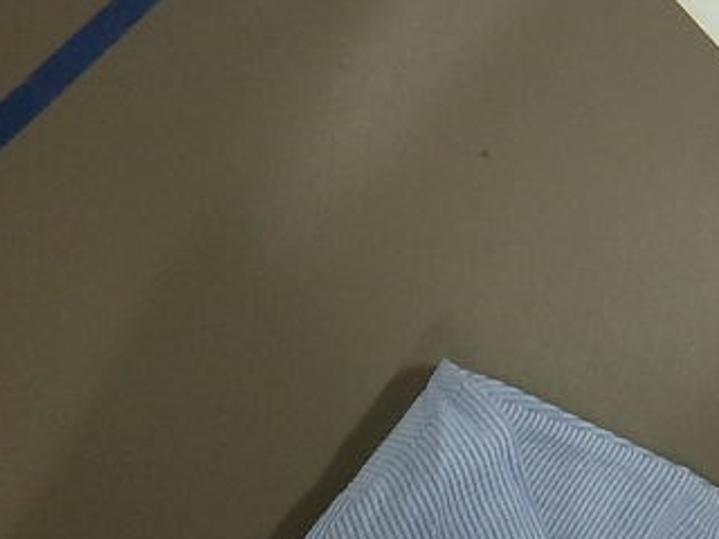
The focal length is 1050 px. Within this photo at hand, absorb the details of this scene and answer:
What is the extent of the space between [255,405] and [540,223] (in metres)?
0.129

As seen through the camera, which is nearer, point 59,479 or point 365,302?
point 59,479

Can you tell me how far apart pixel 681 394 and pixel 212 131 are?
7.95 inches

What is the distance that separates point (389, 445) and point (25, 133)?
0.151 m

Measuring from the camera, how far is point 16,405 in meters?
0.319

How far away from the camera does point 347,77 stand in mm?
376

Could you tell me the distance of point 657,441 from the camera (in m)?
0.390

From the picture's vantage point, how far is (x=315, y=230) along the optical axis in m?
0.361

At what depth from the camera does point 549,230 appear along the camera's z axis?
1.285 feet

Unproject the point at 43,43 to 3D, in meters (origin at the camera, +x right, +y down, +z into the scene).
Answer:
(-0.097, -0.070, 0.344)

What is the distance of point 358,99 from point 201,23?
0.190ft

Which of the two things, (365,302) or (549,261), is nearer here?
(365,302)

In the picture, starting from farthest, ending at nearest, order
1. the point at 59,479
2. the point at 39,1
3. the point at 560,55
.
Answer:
the point at 560,55 → the point at 39,1 → the point at 59,479

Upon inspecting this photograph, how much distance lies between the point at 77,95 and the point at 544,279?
17.2cm

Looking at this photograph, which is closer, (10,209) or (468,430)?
(10,209)

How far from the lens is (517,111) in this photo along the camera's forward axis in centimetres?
39.7

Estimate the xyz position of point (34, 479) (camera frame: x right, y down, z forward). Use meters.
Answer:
(-0.095, 0.062, 0.316)

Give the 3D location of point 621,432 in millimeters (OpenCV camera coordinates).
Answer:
(99, 62, 385)

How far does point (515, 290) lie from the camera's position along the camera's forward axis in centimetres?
38.2

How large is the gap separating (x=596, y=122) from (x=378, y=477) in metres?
0.166

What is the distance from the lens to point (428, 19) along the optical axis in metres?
0.392

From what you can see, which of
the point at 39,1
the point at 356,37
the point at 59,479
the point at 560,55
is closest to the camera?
the point at 59,479

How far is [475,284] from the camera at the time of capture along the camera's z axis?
377 mm
